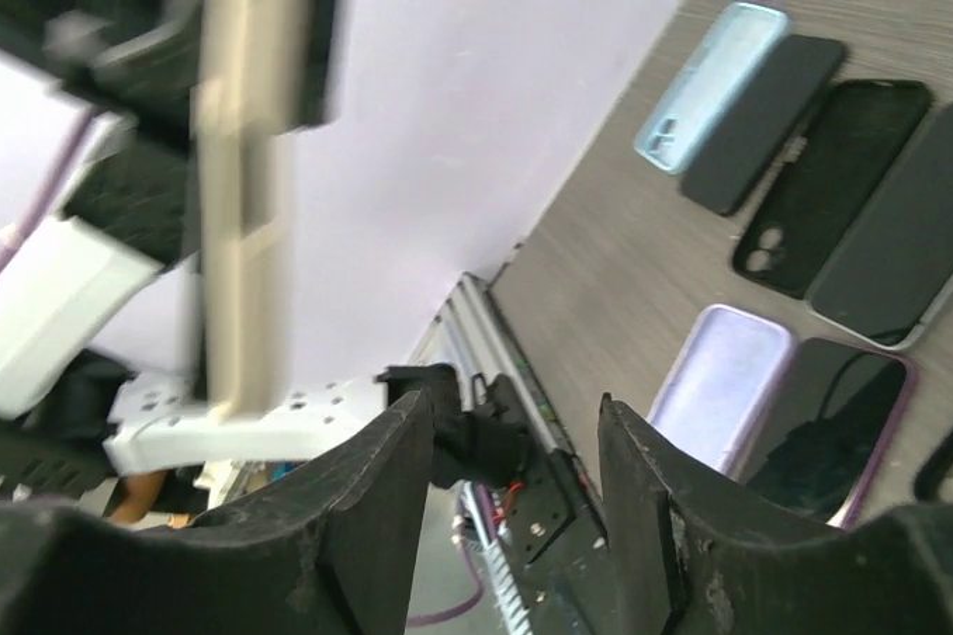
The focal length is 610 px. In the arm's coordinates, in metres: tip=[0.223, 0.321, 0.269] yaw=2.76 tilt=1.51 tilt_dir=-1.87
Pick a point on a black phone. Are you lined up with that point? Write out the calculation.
Black phone: at (932, 217)
Spot straight below the gripper: (941, 564)
Error right in the picture ≈ 0.059 m
Error up in the picture ≈ 0.177 m
Picture right, in the arm's axes = (cos(yaw), sin(yaw)) = (cos(2.76), sin(2.76)) = (-0.928, 0.372)
Picture up, in the arm's axes = (-sin(yaw), cos(yaw)) = (-0.372, -0.928)
Move = error right × picture right + error up × picture up = 0.059 × (-0.928, 0.372) + 0.177 × (-0.372, -0.928) = (-0.121, -0.142) m
Goal = tip + move = (0.223, 0.321) + (-0.121, -0.142) = (0.102, 0.179) m
Length of the move = √((-0.121)² + (-0.142)²) = 0.187 m
Lined up (within 0.02 m)? 0.187 ≥ 0.02, so no
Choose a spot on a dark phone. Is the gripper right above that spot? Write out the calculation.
Dark phone: at (768, 111)
Spot straight below the gripper: (941, 564)
Error right in the picture ≈ -0.004 m
Error up in the picture ≈ 0.335 m
Picture right, in the arm's axes = (cos(yaw), sin(yaw)) = (cos(2.76), sin(2.76)) = (-0.928, 0.372)
Picture up, in the arm's axes = (-sin(yaw), cos(yaw)) = (-0.372, -0.928)
Move = error right × picture right + error up × picture up = -0.004 × (-0.928, 0.372) + 0.335 × (-0.372, -0.928) = (-0.121, -0.312) m
Goal = tip + move = (0.223, 0.321) + (-0.121, -0.312) = (0.102, 0.009) m
Length of the move = √((-0.121)² + (-0.312)²) = 0.335 m
Lined up (within 0.02 m)? 0.335 ≥ 0.02, so no
